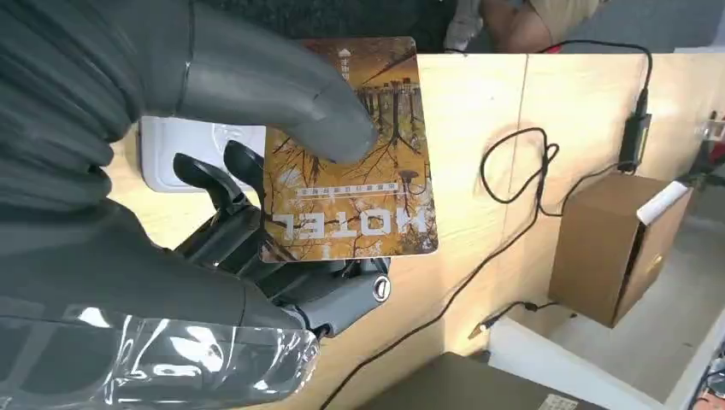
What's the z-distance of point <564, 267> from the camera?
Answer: About 0.74 metres.
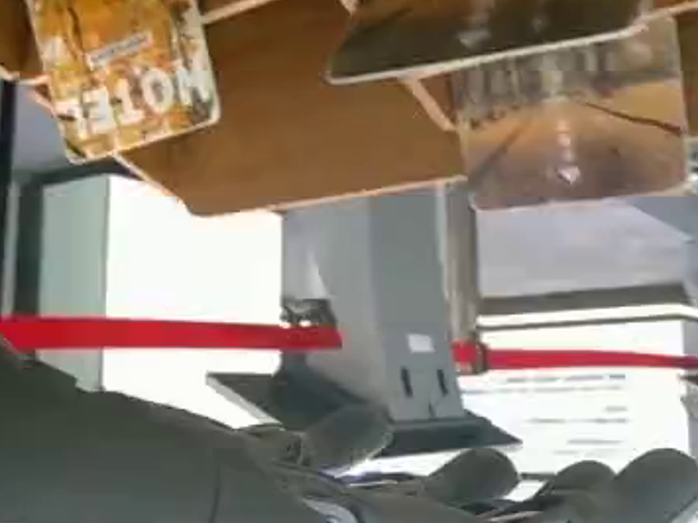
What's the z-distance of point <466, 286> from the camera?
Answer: About 1.90 metres.
